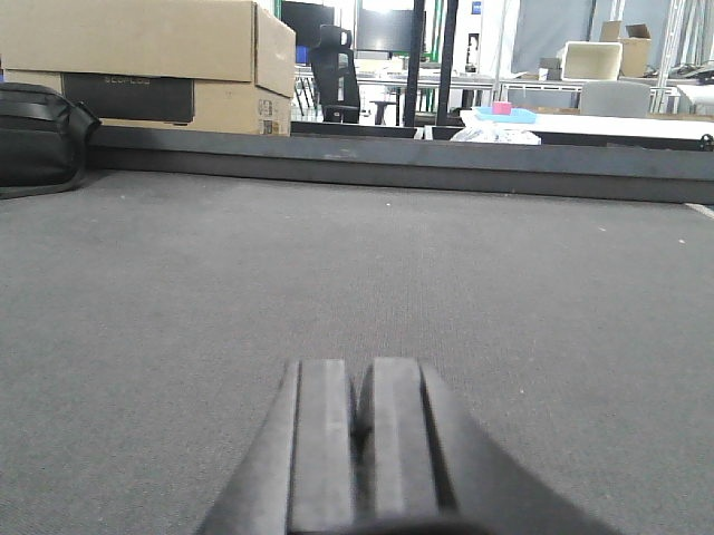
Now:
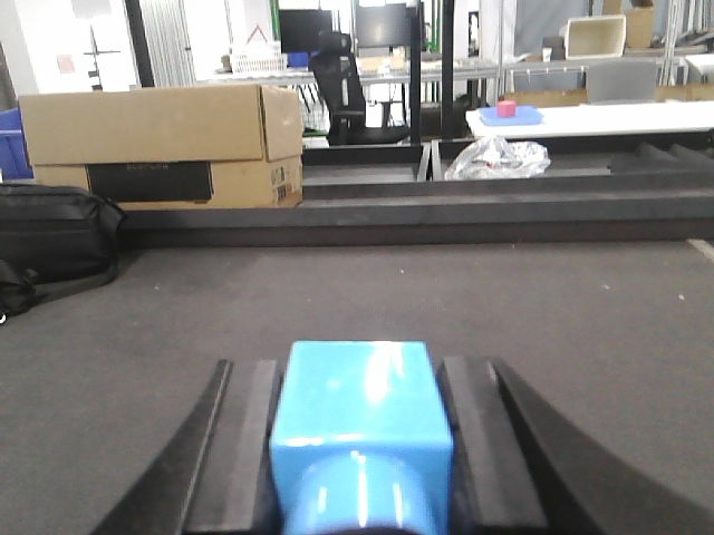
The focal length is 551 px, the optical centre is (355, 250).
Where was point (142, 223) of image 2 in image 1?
[115, 140]
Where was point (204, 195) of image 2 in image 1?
[185, 117]
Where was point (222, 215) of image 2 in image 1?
[202, 138]
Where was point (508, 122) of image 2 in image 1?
[502, 118]
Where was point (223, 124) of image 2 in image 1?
[213, 40]
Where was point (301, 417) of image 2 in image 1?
out of view
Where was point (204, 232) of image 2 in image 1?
[181, 156]
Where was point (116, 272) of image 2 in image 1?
[81, 182]
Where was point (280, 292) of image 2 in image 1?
[256, 210]
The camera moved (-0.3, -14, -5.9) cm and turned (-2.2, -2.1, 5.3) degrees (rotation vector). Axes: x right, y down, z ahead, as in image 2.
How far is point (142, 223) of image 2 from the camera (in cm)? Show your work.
Same point in image 1: (115, 140)
Lens distortion: small
Corrected for the turn = (115, 140) rotated by (2.2, 2.1, -5.3) degrees = (127, 141)
Parallax in y = 141 - 223 = -82 px
Pixels from centre = 141 - 250 = -109 px
Depth = (focal length * move down - pixels from centre * move ahead) / parallax = (551 * (-14) - (-109) * (-5.9)) / (-82) = (-7714 - 643.1) / (-82) = -8357.1 / (-82) = 101.9 cm
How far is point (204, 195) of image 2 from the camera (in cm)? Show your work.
Same point in image 1: (185, 117)
Lens distortion: small
Corrected for the turn = (185, 117) rotated by (2.2, 2.1, -5.3) degrees = (193, 111)
Parallax in y = 111 - 195 = -84 px
Pixels from centre = 111 - 250 = -139 px
Depth = (focal length * move down - pixels from centre * move ahead) / parallax = (551 * (-14) - (-139) * (-5.9)) / (-84) = (-7714 - 820.1) / (-84) = -8534.1 / (-84) = 101.6 cm
